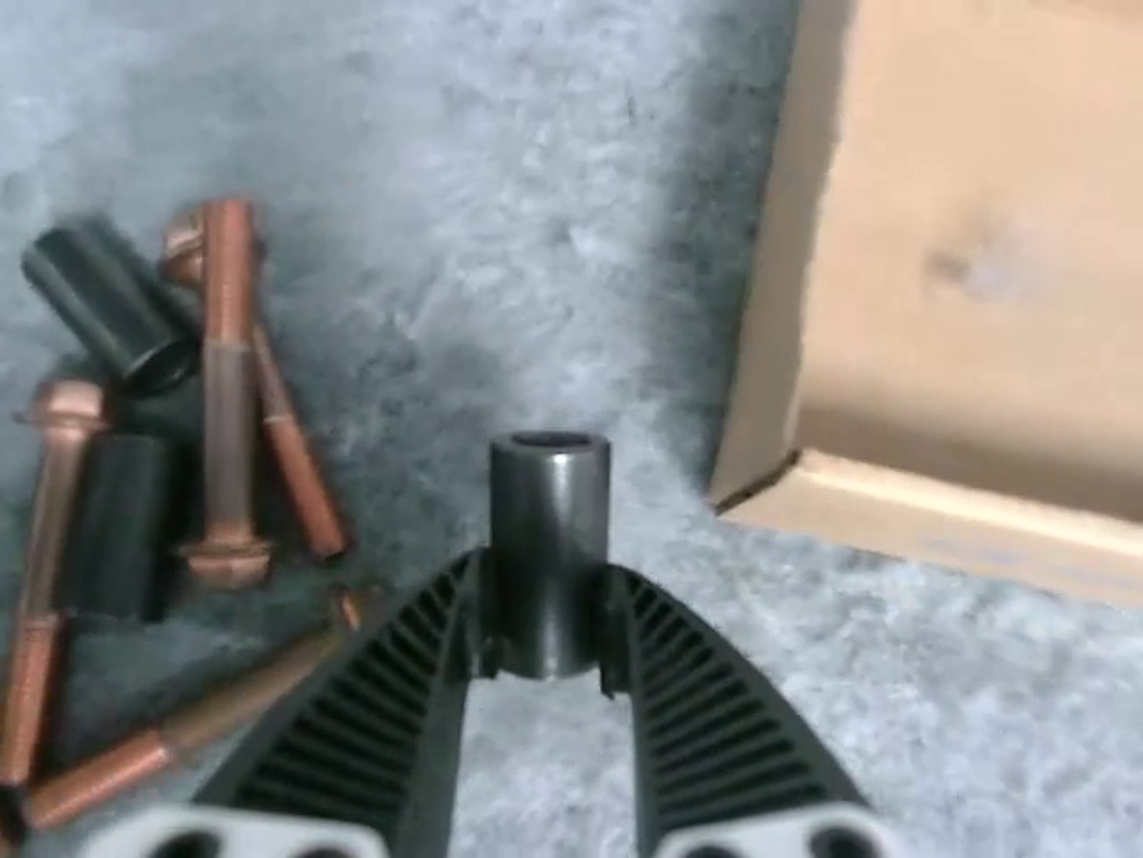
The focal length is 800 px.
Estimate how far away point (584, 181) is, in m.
0.18
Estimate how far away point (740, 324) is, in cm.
17.7
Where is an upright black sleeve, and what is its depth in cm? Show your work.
Position in the image: (547, 519)
Opposite edges: (550, 431), (550, 678)
Apparent size = 678 - 431 = 247 px
True size: about 3.9 cm
Depth = focal length * true size / apparent size = 800 * 3.9 / 247 = 12.6 cm
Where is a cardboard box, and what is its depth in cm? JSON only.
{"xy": [965, 269], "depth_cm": 18.3}
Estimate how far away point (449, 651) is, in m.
0.10
